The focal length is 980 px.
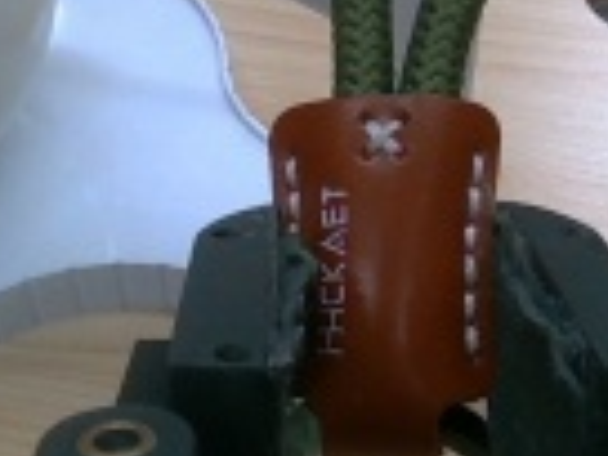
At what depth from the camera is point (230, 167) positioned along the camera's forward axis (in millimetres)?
244

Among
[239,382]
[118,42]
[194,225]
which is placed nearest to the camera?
[239,382]

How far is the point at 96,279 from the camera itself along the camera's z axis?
222 millimetres

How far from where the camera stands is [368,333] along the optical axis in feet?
0.300

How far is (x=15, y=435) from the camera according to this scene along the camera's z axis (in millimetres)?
205

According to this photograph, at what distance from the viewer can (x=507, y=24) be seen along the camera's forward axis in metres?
0.309

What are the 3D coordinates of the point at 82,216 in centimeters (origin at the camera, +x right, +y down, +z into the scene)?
(-5.2, -0.3, 23.1)

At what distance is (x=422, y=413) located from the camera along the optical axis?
0.300ft

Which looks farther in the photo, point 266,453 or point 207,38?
point 207,38

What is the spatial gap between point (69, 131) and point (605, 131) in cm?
14.7

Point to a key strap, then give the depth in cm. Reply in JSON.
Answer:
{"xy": [391, 274], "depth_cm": 9.1}

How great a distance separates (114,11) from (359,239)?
0.221 metres

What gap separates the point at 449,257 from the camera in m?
0.092

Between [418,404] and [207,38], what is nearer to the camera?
[418,404]

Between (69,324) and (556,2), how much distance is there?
191mm

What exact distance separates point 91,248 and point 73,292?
1.1 cm

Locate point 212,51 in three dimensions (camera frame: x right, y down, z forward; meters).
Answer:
(-0.026, -0.051, 0.279)

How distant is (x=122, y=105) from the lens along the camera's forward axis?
0.261 m
